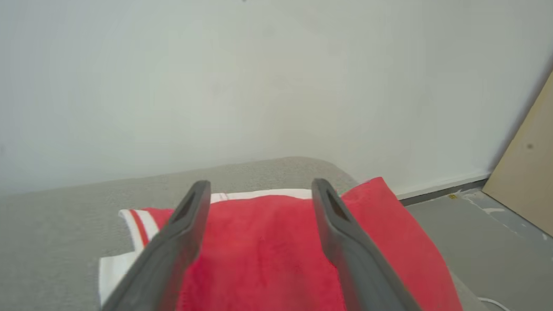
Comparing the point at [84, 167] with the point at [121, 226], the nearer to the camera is the point at [121, 226].
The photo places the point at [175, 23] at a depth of 39.5 cm.
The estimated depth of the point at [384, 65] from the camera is 53.0 cm.
